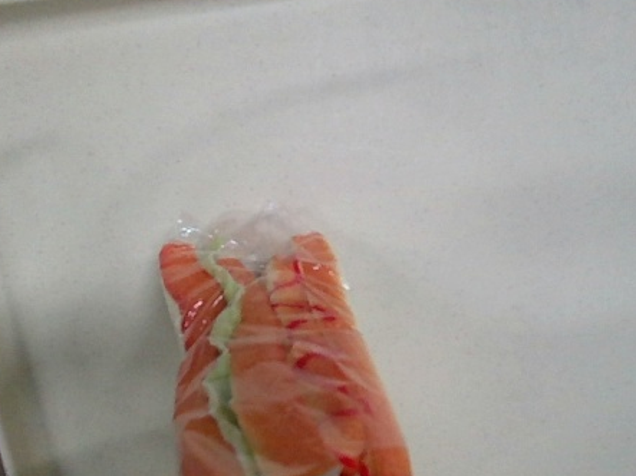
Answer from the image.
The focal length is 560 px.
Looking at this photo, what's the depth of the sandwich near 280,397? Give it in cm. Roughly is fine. In this image, the depth of the sandwich near 280,397 is roughly 11 centimetres.
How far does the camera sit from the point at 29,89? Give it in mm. The estimated depth of the point at 29,89 from the camera is 186 millimetres.
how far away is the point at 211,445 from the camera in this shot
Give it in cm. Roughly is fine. The camera sees the point at 211,445 at a depth of 10 centimetres.
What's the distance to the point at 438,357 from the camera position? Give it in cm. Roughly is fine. Looking through the camera, the point at 438,357 is about 21 centimetres away.
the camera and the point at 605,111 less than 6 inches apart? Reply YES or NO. NO
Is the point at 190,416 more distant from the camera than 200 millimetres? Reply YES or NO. NO
